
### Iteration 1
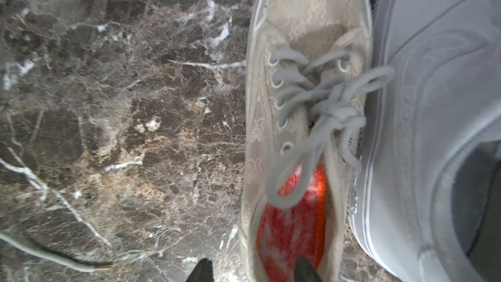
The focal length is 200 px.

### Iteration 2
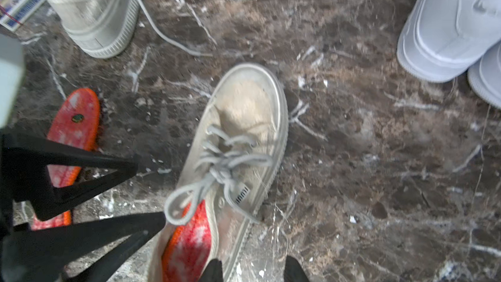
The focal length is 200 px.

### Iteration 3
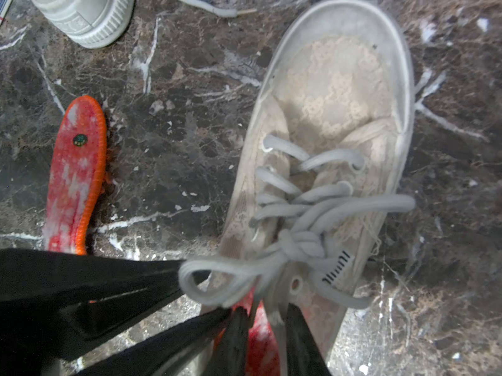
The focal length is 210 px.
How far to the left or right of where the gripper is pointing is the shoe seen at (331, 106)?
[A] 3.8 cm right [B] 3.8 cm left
[A]
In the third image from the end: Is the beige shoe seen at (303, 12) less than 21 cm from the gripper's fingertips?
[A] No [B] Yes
[B]
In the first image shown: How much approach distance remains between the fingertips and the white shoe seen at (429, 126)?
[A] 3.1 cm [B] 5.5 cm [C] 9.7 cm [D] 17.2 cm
[A]
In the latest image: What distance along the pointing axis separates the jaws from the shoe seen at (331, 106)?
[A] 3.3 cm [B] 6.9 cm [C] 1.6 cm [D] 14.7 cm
[B]
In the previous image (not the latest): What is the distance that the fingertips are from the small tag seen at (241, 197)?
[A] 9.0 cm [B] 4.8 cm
[A]
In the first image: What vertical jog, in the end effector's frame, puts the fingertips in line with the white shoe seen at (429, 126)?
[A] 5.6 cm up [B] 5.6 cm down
[A]
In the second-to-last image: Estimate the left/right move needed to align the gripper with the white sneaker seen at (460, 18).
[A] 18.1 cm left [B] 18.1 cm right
[B]
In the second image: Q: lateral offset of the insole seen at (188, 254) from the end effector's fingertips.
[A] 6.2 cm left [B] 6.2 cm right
[A]
